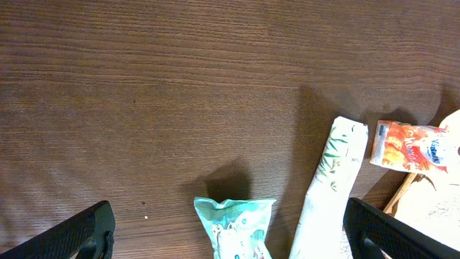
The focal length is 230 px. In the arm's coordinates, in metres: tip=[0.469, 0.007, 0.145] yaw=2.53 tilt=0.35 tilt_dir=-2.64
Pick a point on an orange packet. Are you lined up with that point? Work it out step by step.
Orange packet: pixel (412, 148)
Going straight down, the gripper lands at: (206, 141)
Error right in the picture ≈ 0.225 m
Error up in the picture ≈ -0.007 m
Picture right, in the arm's axes = (cos(yaw), sin(yaw)) = (cos(2.53), sin(2.53)) = (-0.819, 0.574)
Picture up, in the arm's axes = (-sin(yaw), cos(yaw)) = (-0.574, -0.819)
Move = error right × picture right + error up × picture up = 0.225 × (-0.819, 0.574) + (-0.007) × (-0.574, -0.819) = (-0.180, 0.135) m
New position = tip + move = (0.469, 0.007) + (-0.180, 0.135) = (0.289, 0.142) m
Distance to move = √((-0.180)² + 0.135²) = 0.225 m
Lined up (within 0.02 m)? 0.225 ≥ 0.02, so no
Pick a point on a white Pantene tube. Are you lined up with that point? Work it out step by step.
White Pantene tube: pixel (318, 232)
Going straight down, the gripper lands at: (206, 141)
Error right in the picture ≈ 0.119 m
Error up in the picture ≈ -0.098 m
Picture right, in the arm's axes = (cos(yaw), sin(yaw)) = (cos(2.53), sin(2.53)) = (-0.819, 0.574)
Picture up, in the arm's axes = (-sin(yaw), cos(yaw)) = (-0.574, -0.819)
Move = error right × picture right + error up × picture up = 0.119 × (-0.819, 0.574) + (-0.098) × (-0.574, -0.819) = (-0.041, 0.149) m
New position = tip + move = (0.469, 0.007) + (-0.041, 0.149) = (0.428, 0.156) m
Distance to move = √((-0.041)² + 0.149²) = 0.155 m
Lined up (within 0.02 m)? 0.155 ≥ 0.02, so no
